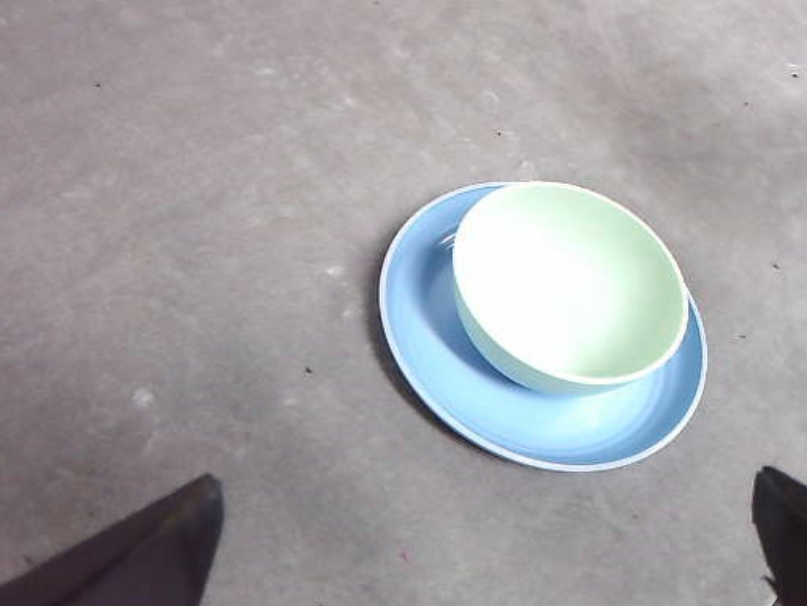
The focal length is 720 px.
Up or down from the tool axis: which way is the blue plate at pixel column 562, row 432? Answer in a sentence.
The gripper should go down.
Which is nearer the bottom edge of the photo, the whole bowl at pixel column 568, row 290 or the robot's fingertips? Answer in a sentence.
The robot's fingertips are closer to the bottom edge than the whole bowl at pixel column 568, row 290.
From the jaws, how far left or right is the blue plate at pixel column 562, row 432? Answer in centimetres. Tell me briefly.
Estimate: 3.9 cm to the right.
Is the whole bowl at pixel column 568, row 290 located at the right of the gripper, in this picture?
Yes
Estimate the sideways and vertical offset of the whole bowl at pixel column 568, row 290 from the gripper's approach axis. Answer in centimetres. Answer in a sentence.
It's 5.0 cm to the right and 7.6 cm down in the gripper's frame.
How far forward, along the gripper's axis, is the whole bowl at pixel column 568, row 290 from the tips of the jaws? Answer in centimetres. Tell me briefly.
34.2 cm.
